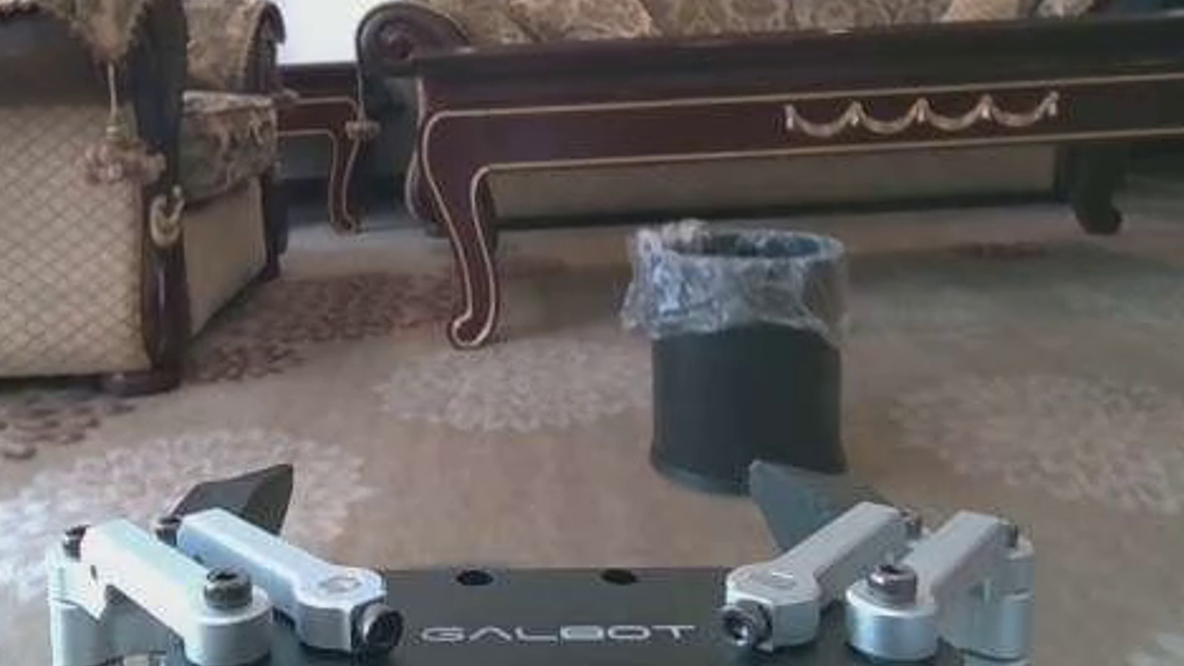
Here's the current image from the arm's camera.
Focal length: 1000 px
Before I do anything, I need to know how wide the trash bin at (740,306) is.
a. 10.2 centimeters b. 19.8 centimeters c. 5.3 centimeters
b
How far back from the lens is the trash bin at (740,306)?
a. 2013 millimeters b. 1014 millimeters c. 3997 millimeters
b
